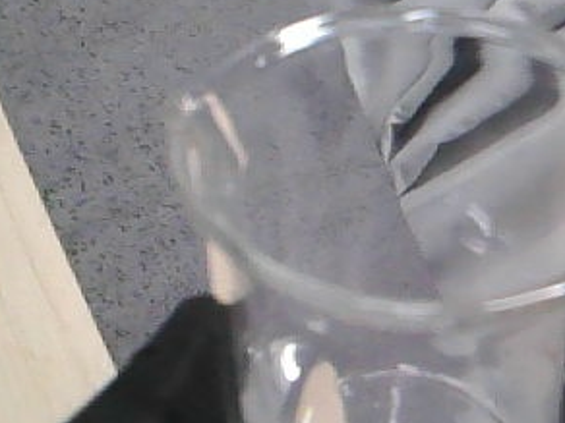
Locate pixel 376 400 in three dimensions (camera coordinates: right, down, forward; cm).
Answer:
(0.8, 1.6, 8.2)

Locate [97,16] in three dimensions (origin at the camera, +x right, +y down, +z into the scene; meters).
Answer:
(-0.093, -0.100, 0.493)

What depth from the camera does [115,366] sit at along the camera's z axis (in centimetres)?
38.0

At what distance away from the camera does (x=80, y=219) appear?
0.426m

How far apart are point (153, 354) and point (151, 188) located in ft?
1.220

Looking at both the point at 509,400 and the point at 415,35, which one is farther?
the point at 415,35

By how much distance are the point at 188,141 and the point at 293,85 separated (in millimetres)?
14

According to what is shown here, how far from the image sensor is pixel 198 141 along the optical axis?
10.3 centimetres

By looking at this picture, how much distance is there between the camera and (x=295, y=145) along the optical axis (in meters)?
0.113

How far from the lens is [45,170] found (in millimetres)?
421

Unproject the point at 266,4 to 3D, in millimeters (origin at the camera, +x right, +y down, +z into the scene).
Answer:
(-12, -139, 637)

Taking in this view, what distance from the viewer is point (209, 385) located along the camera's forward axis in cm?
10.5

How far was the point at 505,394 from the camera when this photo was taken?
0.081m

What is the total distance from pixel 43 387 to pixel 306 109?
264 millimetres

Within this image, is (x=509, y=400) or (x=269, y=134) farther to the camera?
(x=269, y=134)

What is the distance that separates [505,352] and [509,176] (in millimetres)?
41

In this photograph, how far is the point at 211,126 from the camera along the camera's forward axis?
10.5cm

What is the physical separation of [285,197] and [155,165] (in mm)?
372

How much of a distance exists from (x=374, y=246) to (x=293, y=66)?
0.083 ft

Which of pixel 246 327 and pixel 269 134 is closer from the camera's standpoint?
pixel 246 327

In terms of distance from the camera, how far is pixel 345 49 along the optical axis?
10.8 centimetres
